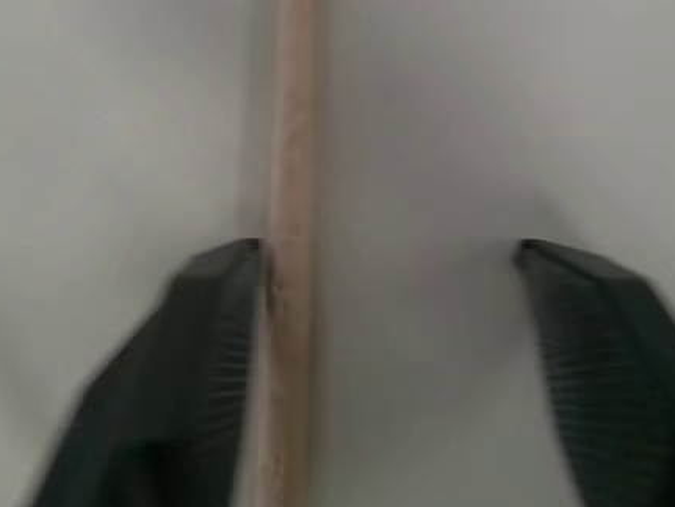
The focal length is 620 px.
Range to the chopstick at x=288, y=151? Answer: 0.100 m
Can you tell how far the point at x=525, y=105 is from the camera? Answer: 0.098 m
Tell me the distance from the camera to the point at x=592, y=279. Answer: 0.080 m
How much distance separates the camera from the point at x=542, y=226? Answer: 0.097 m
Give me the range from the camera to the point at x=528, y=309. Answer: 0.095 m
